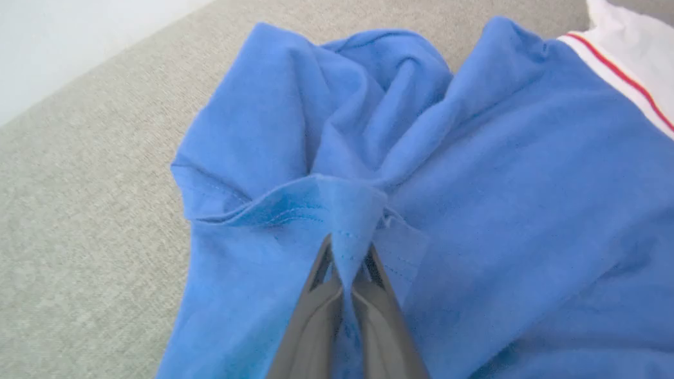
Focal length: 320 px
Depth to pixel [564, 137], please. ~0.16 m
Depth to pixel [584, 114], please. ~0.17 m
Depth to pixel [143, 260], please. ~0.15 m
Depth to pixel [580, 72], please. ~0.18 m
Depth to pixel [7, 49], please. ~0.30 m
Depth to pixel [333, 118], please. ~0.16 m
